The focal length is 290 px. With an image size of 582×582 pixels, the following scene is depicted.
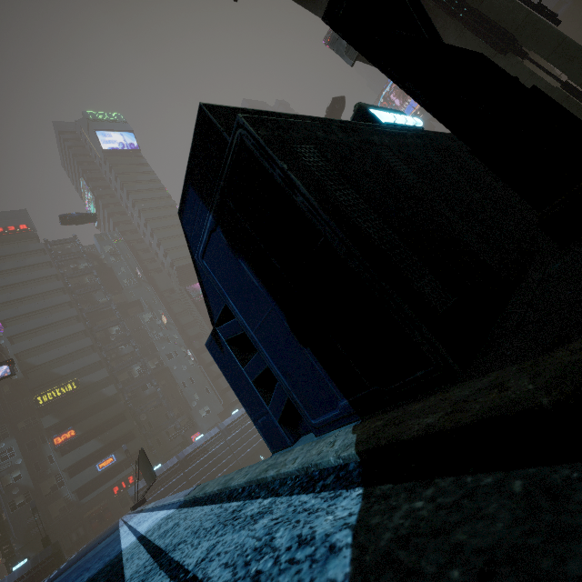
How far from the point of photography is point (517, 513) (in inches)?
19.4

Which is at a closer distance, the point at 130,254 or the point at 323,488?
the point at 323,488

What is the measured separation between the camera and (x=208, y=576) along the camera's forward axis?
1.10m

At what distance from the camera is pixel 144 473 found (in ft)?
72.8

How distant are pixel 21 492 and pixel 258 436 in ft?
96.5

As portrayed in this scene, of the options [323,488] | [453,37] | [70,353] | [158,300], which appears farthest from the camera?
[158,300]

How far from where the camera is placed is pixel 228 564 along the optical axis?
107 cm

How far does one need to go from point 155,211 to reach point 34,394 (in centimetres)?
4147

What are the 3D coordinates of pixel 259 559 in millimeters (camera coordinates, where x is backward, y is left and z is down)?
(-936, 101, 864)

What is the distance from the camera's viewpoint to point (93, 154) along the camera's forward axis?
73750mm

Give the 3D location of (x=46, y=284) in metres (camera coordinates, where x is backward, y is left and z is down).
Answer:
(-48.97, 41.09, -1.15)

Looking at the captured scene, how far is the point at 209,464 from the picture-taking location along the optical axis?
3631cm

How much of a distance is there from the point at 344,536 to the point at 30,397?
5819cm

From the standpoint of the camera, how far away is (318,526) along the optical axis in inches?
34.6

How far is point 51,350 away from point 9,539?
894 inches

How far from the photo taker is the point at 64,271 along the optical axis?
5447cm

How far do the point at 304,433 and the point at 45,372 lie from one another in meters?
54.6

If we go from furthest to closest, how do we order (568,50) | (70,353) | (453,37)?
(70,353) > (453,37) > (568,50)

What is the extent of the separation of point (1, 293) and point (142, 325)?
20.6 meters

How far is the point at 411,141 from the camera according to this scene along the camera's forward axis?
273 centimetres

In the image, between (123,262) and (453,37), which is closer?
(453,37)

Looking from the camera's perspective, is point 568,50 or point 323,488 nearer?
point 323,488

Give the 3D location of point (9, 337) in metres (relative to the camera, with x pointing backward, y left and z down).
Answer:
(-43.06, 41.65, 6.93)
